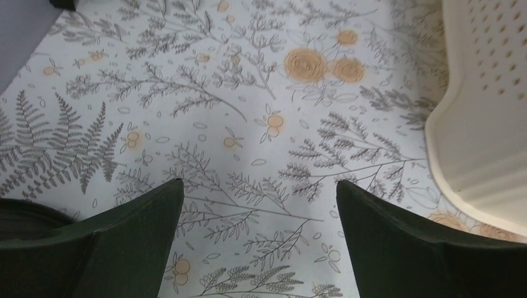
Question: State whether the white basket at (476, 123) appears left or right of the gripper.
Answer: Right

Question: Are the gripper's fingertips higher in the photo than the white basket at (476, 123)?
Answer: No

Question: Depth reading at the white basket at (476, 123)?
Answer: Around 178 millimeters

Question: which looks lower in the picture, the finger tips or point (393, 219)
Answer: Point (393, 219)

